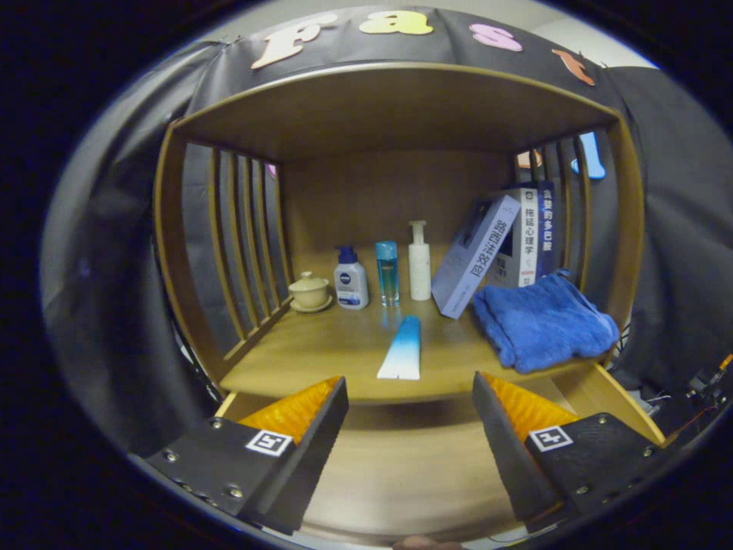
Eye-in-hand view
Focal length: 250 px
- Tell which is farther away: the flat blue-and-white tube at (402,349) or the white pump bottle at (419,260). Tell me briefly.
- Probably the white pump bottle.
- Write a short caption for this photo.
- Gripper facing a shelf of toiletries and books
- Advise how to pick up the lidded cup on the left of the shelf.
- Gently, keeping it upright so the lid stays on
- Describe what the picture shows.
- A two-jawed gripper faces a wooden shelf holding a lidded cup, several bottles, a blue and white tube, some books and a blue towel, with an open drawer below.
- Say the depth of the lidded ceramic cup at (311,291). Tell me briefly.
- 47.7 cm or so.
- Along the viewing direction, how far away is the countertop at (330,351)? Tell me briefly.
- Somewhere near 34.5 cm.
